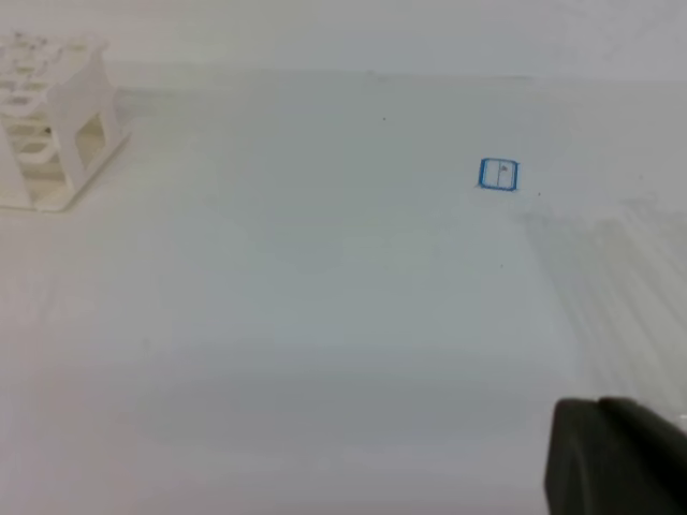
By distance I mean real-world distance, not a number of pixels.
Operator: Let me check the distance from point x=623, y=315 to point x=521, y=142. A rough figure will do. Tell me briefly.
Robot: Somewhere around 18 cm.
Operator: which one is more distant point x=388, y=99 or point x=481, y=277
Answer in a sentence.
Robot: Point x=388, y=99, it's more distant.
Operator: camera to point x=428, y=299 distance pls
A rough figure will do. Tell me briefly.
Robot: Depth: 35 cm.
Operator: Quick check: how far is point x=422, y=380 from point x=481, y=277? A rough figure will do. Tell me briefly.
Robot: Around 9 cm.
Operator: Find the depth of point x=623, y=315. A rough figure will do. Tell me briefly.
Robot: 35 cm, roughly.
